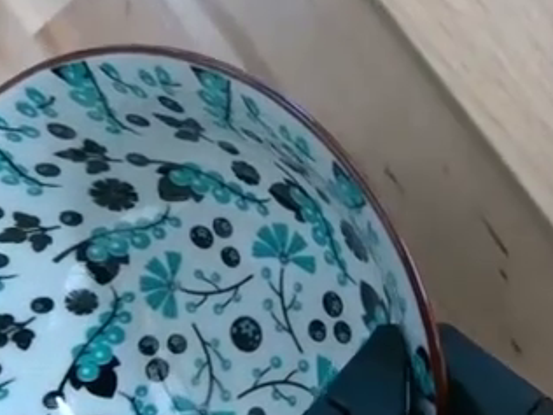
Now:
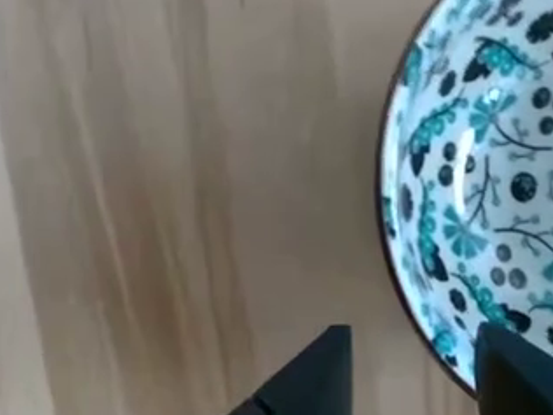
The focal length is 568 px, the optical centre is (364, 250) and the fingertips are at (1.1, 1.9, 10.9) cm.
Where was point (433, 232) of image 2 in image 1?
out of view
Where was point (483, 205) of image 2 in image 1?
[215, 377]
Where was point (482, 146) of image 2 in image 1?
[181, 317]
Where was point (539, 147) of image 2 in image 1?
[239, 282]
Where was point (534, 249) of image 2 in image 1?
[288, 397]
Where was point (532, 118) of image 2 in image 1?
[207, 259]
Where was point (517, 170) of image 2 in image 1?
[230, 320]
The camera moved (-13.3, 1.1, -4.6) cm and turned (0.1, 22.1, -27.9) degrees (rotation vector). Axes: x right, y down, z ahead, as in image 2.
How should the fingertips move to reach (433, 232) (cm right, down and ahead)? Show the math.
Same point in image 1: out of view, so can't triangulate
Depth ≈ 15.4 cm
Right of the camera = (x - centre x) × depth / focal length = (433 - 364) × 15.4 / 568 = 1.9 cm
Down from the camera = (y - centre y) × depth / focal length = (232 - 250) × 15.4 / 568 = -0.5 cm
From the fingertips = (right, down, depth) - fingertips = (1.9, -0.5, 15.4) - (1.1, 1.9, 10.9) = (0.8, -2.4, 4.5) cm
Would the fingertips close on that exact spot? no
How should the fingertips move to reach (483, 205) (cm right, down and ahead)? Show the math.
Same point in image 1: (215, 377)
Lens distortion: small
With the camera's turn undone = (215, 377) rotated by (-0.1, -22.1, 27.9) degrees = (-109, 242)
Parallax in x = -109 - 483 = -592 px
Pixels from centre = -109 - 364 = -473 px
Depth = (focal length × move right - pixels from centre × move ahead) / parallax = (568 × (-13.3) - (-473) × (-4.6)) / (-592) = (-7554.4 - 2175.8) / (-592) = -9730.2 / (-592) = 16.4 cm
Right of the camera = (x - centre x) × depth / focal length = (483 - 364) × 16.4 / 568 = 3.4 cm
Down from the camera = (y - centre y) × depth / focal length = (205 - 250) × 16.4 / 568 = -1.3 cm
From the fingertips = (right, down, depth) - fingertips = (3.4, -1.3, 16.4) - (1.1, 1.9, 10.9) = (2.3, -3.2, 5.5) cm
Would the fingertips close on that exact spot? no
